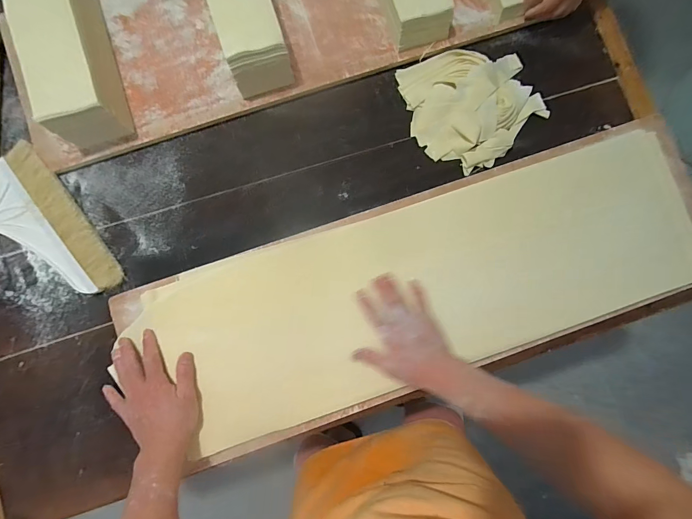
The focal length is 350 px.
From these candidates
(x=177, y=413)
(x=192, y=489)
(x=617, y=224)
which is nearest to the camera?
(x=177, y=413)

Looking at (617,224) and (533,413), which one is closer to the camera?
(533,413)

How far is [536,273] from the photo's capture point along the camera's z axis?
1.898ft

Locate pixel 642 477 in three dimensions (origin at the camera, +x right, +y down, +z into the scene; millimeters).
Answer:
(257, 189, 305)

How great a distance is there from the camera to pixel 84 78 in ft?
1.678

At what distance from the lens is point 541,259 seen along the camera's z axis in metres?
0.575

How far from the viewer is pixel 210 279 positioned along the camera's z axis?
22.72 inches

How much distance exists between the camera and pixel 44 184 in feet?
1.887

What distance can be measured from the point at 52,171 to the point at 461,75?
70.5 cm

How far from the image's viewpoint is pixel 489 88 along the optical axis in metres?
0.601

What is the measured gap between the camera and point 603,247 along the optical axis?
0.561m

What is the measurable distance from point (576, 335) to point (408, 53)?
567 mm

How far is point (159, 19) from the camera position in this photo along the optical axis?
0.625 meters

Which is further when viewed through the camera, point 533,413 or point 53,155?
point 53,155

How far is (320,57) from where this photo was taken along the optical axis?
624 millimetres

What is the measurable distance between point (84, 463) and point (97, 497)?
0.056m

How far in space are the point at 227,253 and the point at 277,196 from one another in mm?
128

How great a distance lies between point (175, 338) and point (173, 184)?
0.260 m

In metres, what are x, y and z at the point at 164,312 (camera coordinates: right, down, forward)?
(-0.287, 0.084, 0.555)

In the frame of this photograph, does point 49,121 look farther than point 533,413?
Yes

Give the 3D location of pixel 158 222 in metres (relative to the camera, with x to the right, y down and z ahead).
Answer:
(-0.317, -0.061, 0.592)

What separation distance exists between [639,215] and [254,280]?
24.86 inches

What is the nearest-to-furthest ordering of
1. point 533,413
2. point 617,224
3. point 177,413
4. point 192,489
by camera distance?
point 533,413, point 177,413, point 617,224, point 192,489
